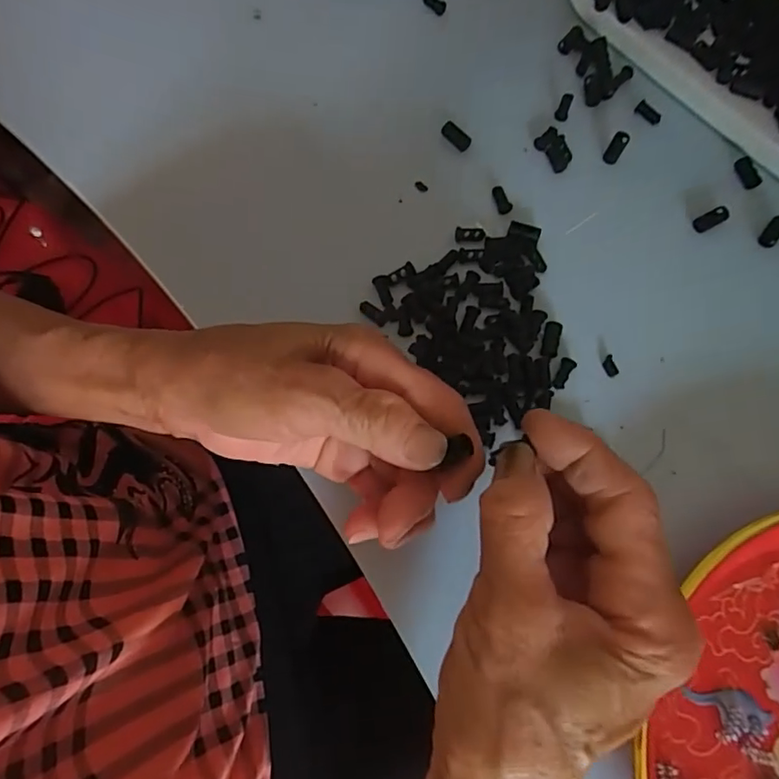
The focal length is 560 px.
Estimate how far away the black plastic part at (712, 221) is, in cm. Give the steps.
Endpoints: (693, 229), (728, 210)
Physical size ~ 2.2 cm
Size in pixels = sqrt((728 - 693)**2 + (229 - 210)**2) = 40 px
Distance = focal length * physical size / size in pixels = 560 * 2.2 / 40 = 30.8 cm
